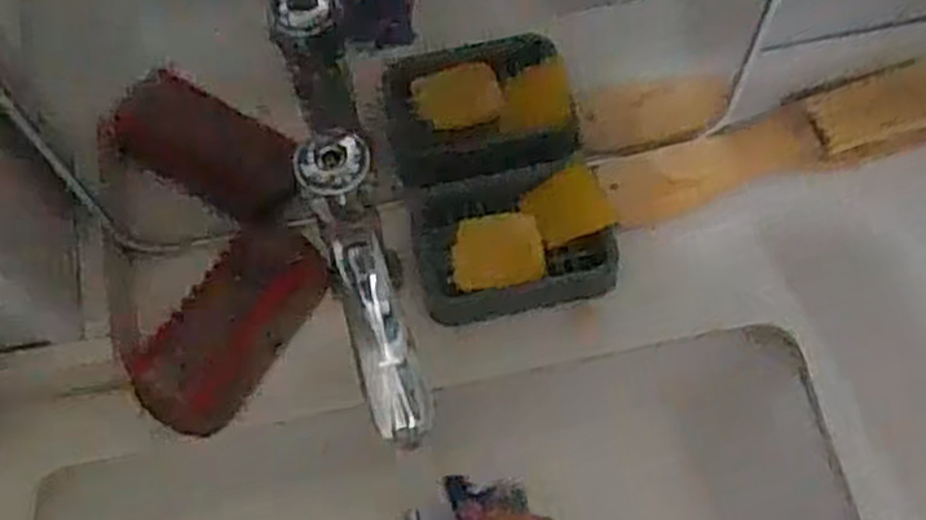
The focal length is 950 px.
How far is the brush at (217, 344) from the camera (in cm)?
55.8
